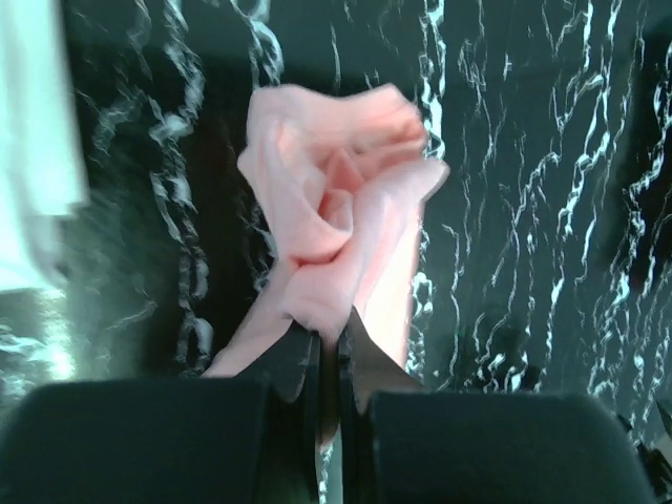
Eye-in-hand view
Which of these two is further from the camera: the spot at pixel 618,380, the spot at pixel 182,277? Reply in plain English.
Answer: The spot at pixel 618,380.
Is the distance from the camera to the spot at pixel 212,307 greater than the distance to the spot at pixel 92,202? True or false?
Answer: True
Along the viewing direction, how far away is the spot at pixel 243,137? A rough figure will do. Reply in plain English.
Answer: Roughly 10 inches.
